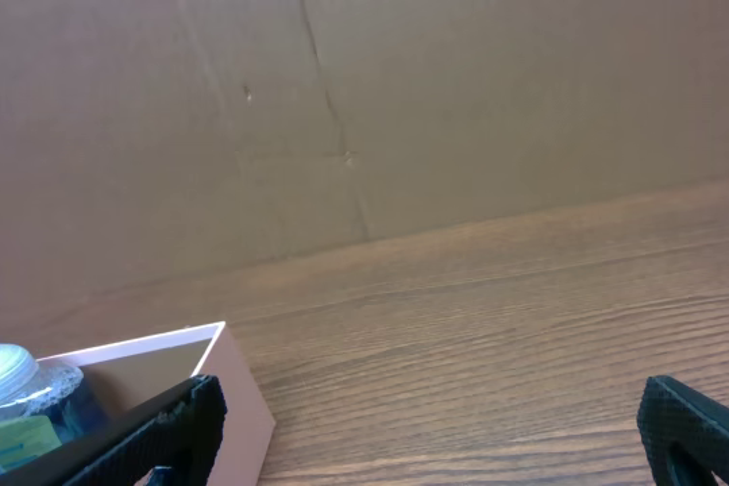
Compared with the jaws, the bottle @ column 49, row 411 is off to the left.
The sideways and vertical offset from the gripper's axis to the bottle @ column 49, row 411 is 24.3 centimetres left and 14.4 centimetres down.
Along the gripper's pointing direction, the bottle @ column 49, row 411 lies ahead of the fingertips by 13.5 centimetres.
